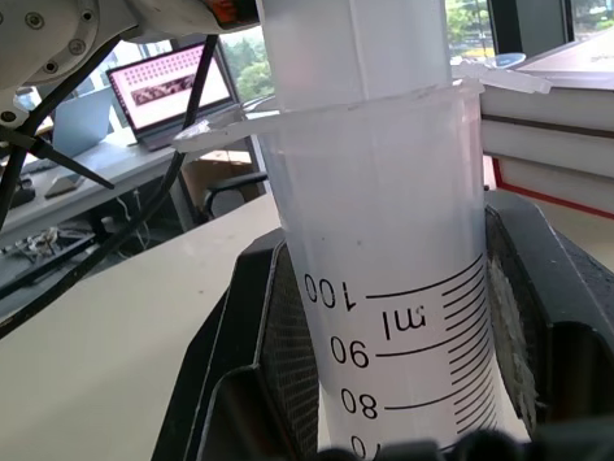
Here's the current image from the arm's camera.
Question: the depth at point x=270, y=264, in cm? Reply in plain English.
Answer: The camera is separated from point x=270, y=264 by 8.1 cm.

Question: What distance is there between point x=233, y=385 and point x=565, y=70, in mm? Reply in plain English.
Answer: distance from point x=233, y=385 to point x=565, y=70 is roughly 461 mm

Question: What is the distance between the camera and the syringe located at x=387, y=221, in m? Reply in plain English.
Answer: Measured from the camera, the syringe located at x=387, y=221 is 0.073 m away.

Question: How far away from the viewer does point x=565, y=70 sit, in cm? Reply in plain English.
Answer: Seen from the camera, point x=565, y=70 lies at a depth of 42.6 cm.

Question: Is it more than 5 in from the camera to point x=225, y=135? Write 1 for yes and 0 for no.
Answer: 0

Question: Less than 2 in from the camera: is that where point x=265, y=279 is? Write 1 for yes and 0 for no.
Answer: 0

